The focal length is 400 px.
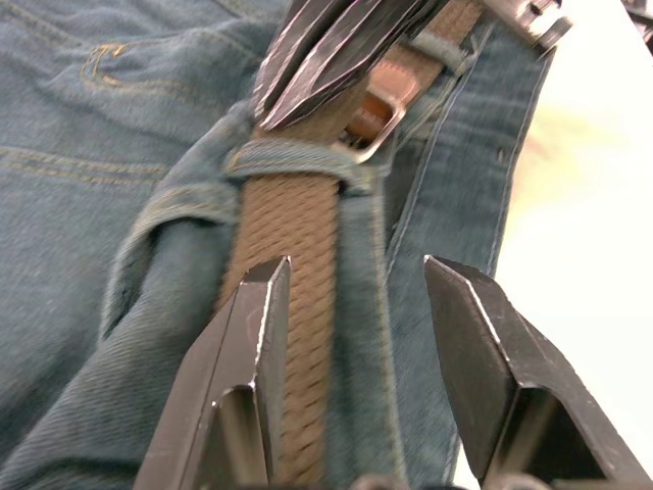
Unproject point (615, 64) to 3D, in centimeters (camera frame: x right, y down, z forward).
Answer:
(19.5, -11.9, 26.8)

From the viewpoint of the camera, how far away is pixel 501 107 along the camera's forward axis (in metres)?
0.21

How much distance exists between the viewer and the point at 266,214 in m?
0.13

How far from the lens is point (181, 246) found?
0.12 meters

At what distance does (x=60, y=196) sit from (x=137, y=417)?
10.3cm

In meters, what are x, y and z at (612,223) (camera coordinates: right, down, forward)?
(0.135, -0.009, 0.188)

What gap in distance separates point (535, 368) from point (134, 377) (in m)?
0.08

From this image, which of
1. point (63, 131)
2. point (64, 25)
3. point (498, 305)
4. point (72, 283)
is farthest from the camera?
point (64, 25)

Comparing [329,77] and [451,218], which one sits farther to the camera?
[451,218]

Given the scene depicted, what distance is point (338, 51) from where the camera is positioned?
0.13 metres

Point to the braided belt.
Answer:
[291, 265]

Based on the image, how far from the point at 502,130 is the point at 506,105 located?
17 mm

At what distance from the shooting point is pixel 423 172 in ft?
0.59

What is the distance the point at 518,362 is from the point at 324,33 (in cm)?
11.9

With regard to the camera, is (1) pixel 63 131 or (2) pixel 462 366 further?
(1) pixel 63 131

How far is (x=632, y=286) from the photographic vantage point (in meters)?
0.17

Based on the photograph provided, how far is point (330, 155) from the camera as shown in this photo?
13.8 cm

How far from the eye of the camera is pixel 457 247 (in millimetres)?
164
